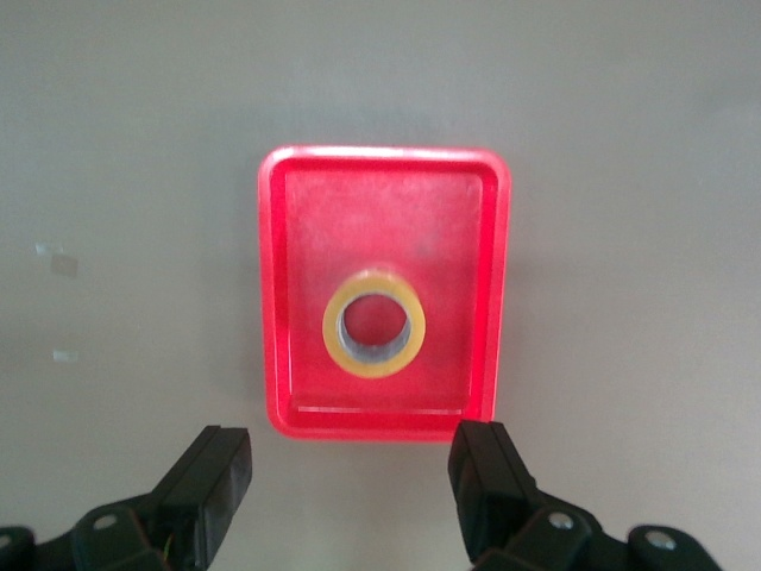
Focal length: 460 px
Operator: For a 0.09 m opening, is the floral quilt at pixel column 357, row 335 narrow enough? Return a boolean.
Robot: Floral quilt not found.
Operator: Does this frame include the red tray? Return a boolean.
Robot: True
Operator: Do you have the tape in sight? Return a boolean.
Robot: True
